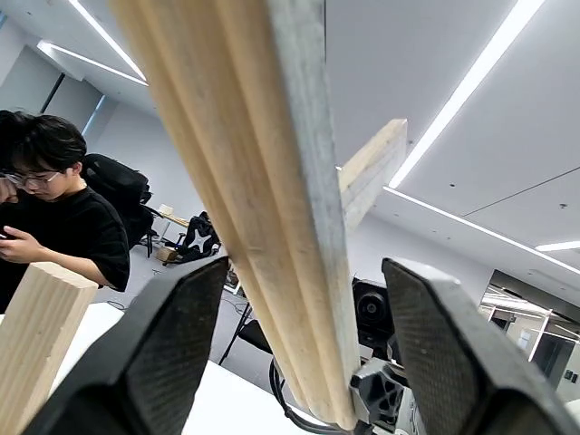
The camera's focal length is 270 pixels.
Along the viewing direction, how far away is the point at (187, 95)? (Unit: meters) 0.062
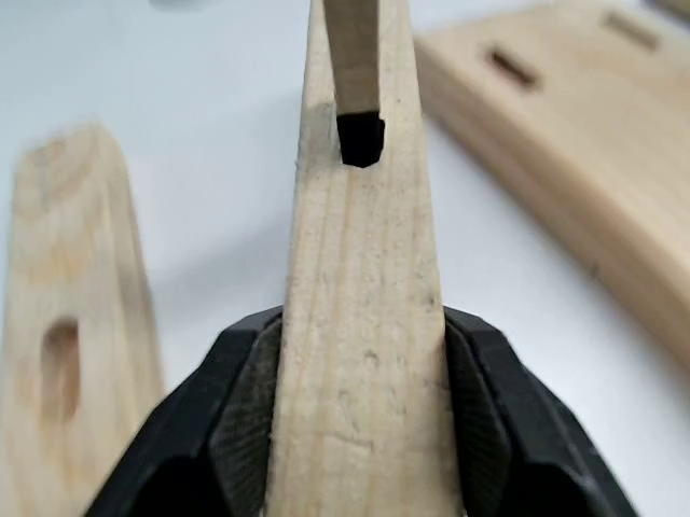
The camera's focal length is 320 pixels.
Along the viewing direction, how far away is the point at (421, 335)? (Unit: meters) 0.077
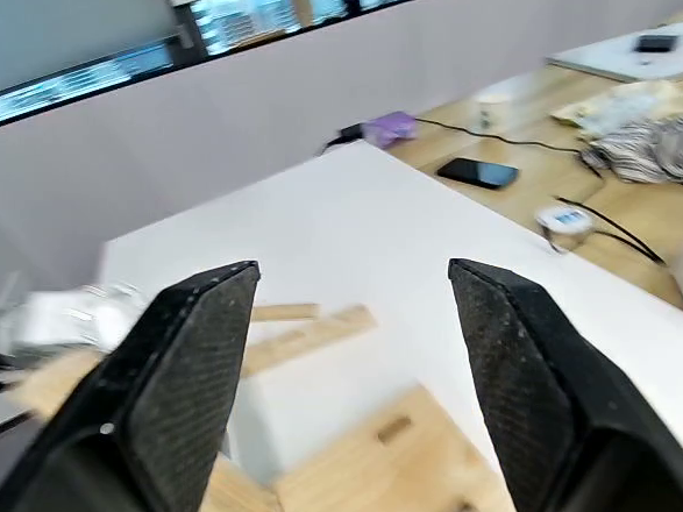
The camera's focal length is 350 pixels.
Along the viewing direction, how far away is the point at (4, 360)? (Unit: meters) 0.318
